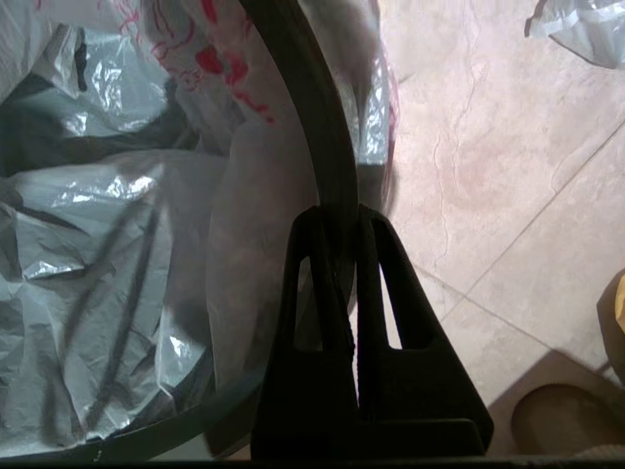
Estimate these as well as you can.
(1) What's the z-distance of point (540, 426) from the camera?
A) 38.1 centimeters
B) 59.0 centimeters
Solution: B) 59.0 centimeters
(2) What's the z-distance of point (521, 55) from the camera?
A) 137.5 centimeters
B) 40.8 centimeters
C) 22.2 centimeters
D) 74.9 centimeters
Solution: B) 40.8 centimeters
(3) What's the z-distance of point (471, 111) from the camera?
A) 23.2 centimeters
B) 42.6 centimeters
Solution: B) 42.6 centimeters
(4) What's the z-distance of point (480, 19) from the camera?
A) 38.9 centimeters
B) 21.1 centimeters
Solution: A) 38.9 centimeters
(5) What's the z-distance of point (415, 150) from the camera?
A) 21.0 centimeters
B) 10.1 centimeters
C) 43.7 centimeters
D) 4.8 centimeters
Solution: C) 43.7 centimeters
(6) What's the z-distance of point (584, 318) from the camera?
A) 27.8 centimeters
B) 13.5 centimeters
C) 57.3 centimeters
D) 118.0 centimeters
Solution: C) 57.3 centimeters
